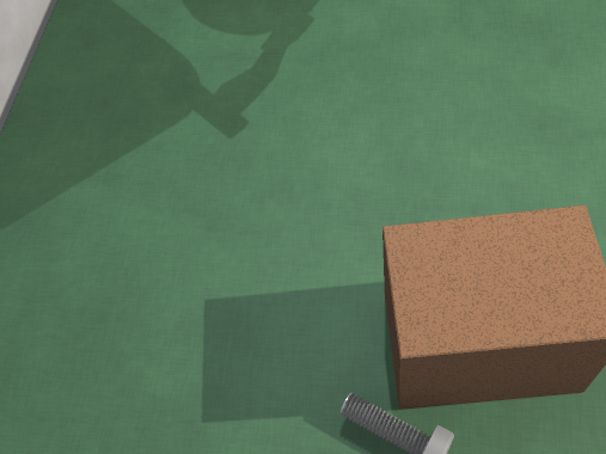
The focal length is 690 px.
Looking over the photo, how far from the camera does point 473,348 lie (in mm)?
354

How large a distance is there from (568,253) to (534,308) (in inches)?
1.52

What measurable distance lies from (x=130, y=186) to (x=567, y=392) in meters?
0.35

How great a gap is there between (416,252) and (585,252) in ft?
0.30

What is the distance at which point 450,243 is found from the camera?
0.38 m

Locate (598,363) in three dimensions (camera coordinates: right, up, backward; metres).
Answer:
(0.164, -0.076, -0.384)

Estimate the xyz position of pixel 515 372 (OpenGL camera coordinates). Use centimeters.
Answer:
(11.9, -8.1, -38.8)

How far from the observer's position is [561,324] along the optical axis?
35.4cm

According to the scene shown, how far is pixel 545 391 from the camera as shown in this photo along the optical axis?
42.5cm

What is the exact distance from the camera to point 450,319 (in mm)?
362

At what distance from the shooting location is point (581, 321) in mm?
354

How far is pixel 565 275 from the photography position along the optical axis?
36.7cm

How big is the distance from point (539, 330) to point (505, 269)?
37mm

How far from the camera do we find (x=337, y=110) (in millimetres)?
567

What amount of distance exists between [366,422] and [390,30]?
34.8 cm

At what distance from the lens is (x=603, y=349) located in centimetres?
36.3

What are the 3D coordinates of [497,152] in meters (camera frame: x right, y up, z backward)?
(0.151, 0.058, -0.528)
